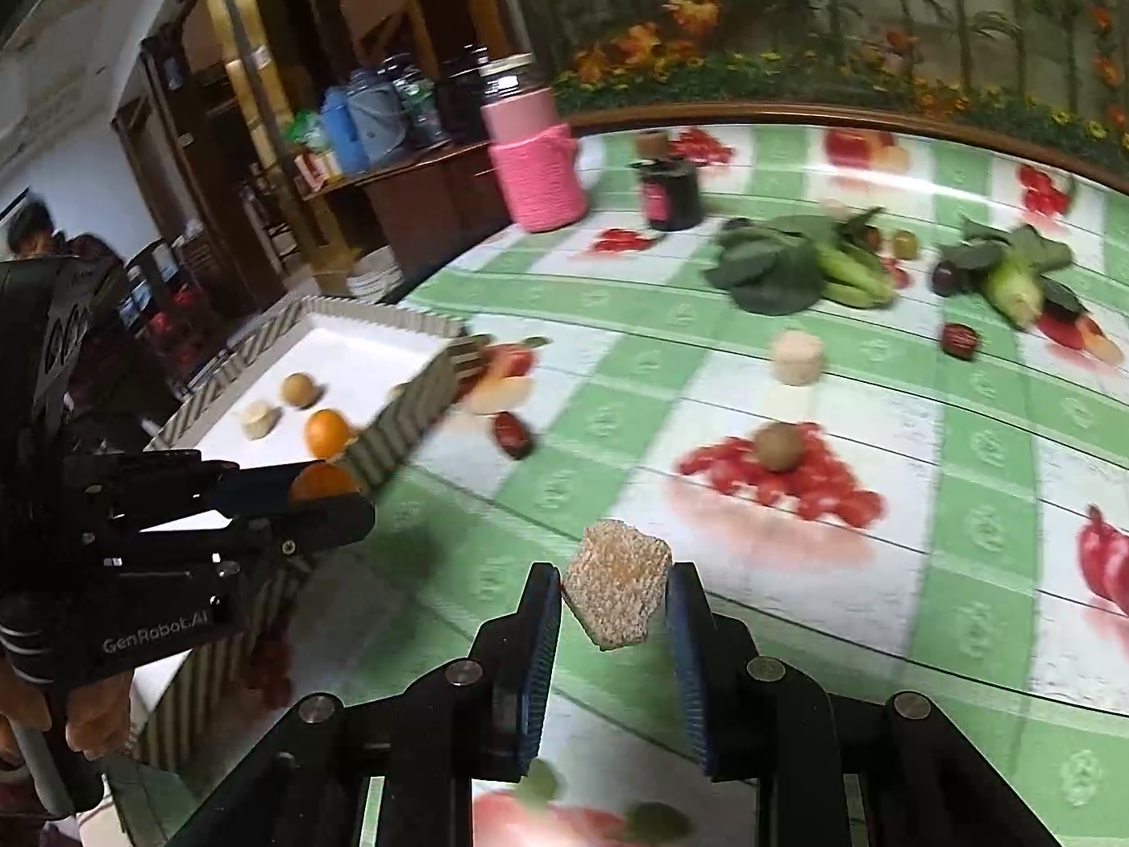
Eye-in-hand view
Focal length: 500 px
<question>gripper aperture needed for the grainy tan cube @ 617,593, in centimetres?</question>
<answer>Best guess: 2.4 centimetres.</answer>
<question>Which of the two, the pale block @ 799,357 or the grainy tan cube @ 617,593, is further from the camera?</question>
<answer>The pale block lies farther out.</answer>
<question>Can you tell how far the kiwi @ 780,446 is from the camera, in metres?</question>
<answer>The camera is 0.200 metres from the kiwi @ 780,446.</answer>
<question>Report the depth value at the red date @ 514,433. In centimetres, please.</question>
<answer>It's roughly 24.5 centimetres from the lens.</answer>
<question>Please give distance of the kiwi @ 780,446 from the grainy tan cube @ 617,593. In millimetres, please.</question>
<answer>About 116 millimetres apart.</answer>
